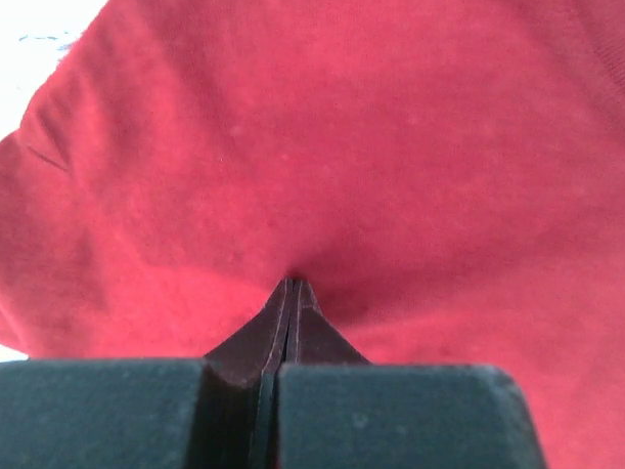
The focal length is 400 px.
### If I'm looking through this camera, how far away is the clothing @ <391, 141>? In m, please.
0.109 m

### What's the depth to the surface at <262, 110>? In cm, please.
11.1 cm

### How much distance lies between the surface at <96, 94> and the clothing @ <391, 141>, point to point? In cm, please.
8.4 cm

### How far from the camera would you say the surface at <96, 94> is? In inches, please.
4.5 in

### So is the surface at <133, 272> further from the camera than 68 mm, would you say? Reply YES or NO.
YES

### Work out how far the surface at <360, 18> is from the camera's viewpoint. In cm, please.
9.5 cm

